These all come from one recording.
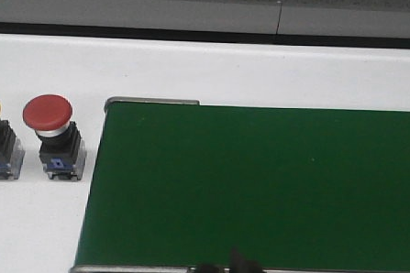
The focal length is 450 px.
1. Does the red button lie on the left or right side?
Left
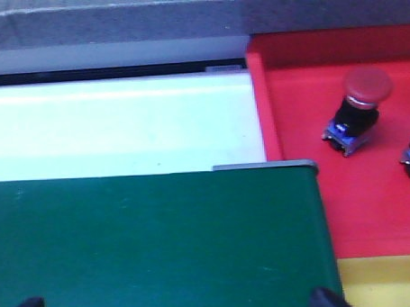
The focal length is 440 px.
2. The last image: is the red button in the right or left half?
Right
